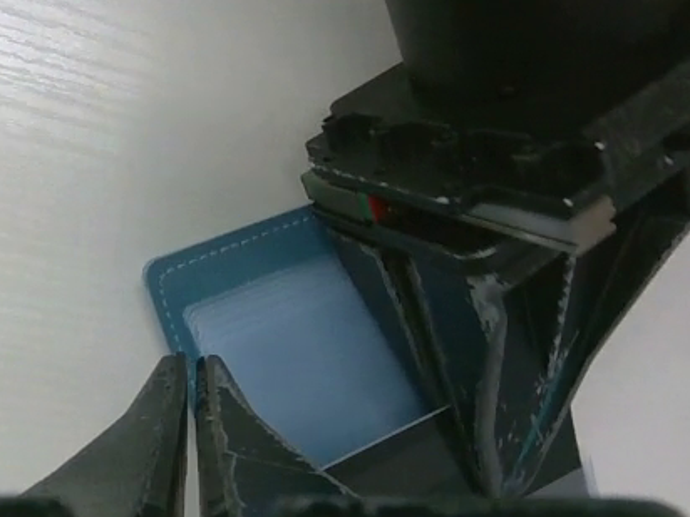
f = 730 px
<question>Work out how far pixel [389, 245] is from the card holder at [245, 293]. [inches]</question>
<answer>1.6 in</answer>
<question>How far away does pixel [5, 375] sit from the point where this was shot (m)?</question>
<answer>0.161 m</answer>
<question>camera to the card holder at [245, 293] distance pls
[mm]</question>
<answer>180 mm</answer>
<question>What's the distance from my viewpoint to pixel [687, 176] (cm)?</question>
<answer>17.5 cm</answer>
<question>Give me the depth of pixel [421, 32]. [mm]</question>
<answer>151 mm</answer>
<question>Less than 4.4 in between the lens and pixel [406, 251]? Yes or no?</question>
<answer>No</answer>
